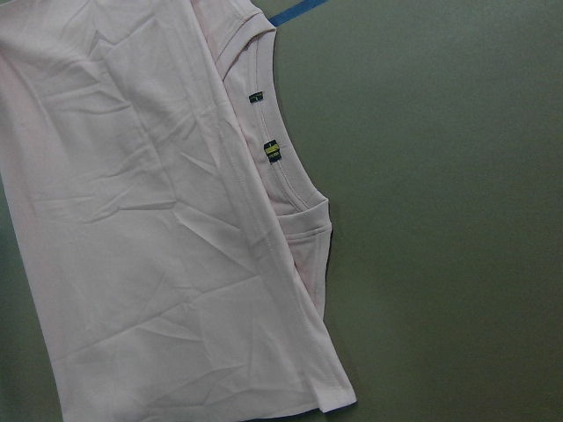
How much distance separates the camera from the shirt at x=149, y=220?
Answer: 15.8 in
distance camera the spot at pixel x=99, y=307
Answer: 16.7 in
Work out how far the spot at pixel x=191, y=271 is from the camera's viewpoint.
Answer: 14.8 in
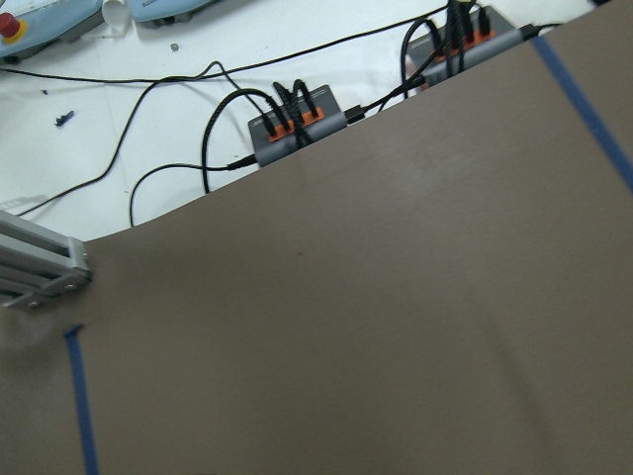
How much distance separates the camera from the spot at pixel x=377, y=410?
Answer: 11.1 in
distance camera the spot at pixel x=287, y=199
Answer: 13.4 in
Work out how far the spot at pixel x=116, y=355 is from the camera's viewpoint.
Answer: 13.2 in
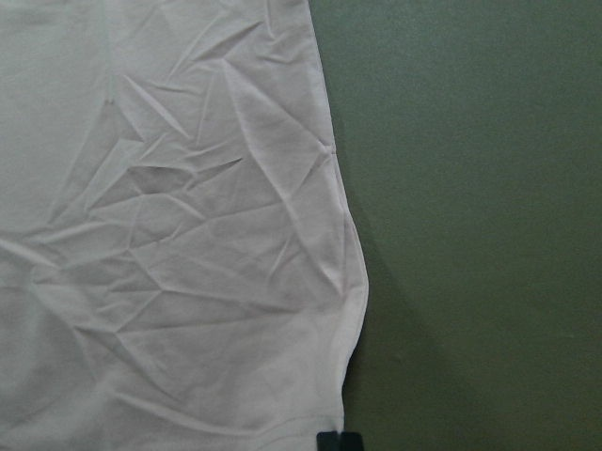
How much distance separates the camera from the fabric at x=320, y=376?
Answer: 7.9 in
distance camera the spot at pixel x=340, y=421
Answer: 7.6 in
Work out how far the spot at pixel x=318, y=190 is from the camera's viewpoint.
Answer: 8.4 in
